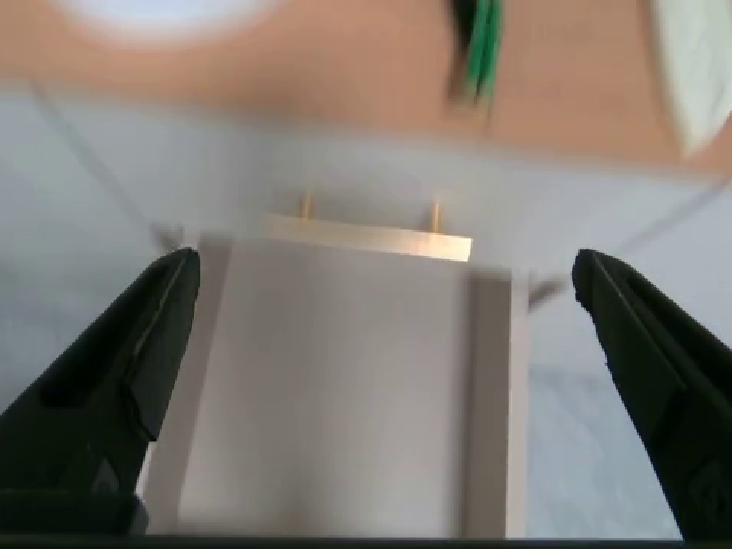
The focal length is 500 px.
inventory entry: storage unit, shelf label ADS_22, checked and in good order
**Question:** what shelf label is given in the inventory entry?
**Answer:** the shelf label is ADS_22.

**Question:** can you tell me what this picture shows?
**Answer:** a blurry view down past two dark gripper fingers at an open, empty-looking drawer, with an orangey-brown surface above it holding something green and a couple of pale items.

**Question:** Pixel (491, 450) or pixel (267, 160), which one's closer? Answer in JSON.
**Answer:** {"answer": "pixel (267, 160)"}

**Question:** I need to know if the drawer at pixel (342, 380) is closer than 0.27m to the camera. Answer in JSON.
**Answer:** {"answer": false}

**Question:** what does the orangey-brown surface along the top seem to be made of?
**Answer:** wood or a wood-look laminate

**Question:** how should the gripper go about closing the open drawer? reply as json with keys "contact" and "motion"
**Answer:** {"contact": "the middle of the drawer's front edge", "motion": "push gently and straight in until it's shut"}

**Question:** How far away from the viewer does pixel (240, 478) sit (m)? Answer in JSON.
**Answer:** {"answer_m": 0.564}

